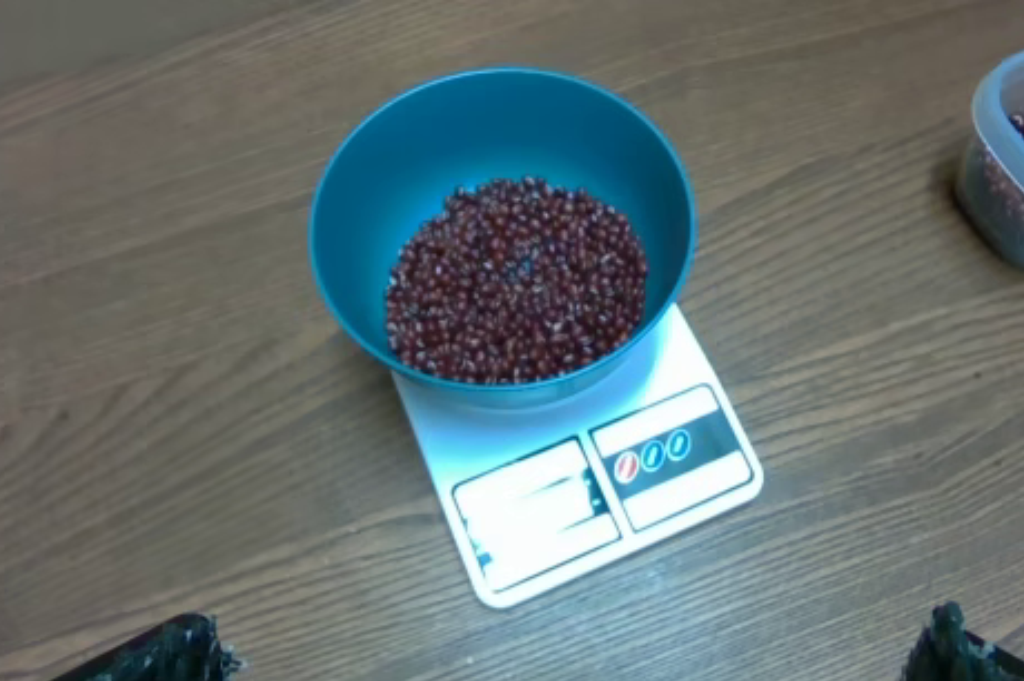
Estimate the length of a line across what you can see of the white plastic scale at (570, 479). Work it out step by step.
True size ≈ 15.1 cm
Edge pixels: (440, 496), (721, 391)
Size in pixels = √((721 − 440)² + (496 − 391)²) = 300 px
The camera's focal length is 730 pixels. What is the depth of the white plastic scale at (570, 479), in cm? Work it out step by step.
Depth = focal length × true size / size in pixels = 730 × 15.1 / 300 = 36.7 cm
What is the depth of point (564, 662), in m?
0.341
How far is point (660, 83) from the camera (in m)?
0.481
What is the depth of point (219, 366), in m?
0.399
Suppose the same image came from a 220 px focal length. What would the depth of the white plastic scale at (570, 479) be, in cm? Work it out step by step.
Depth = focal length × true size / size in pixels = 220 × 15.1 / 300 = 11.1 cm
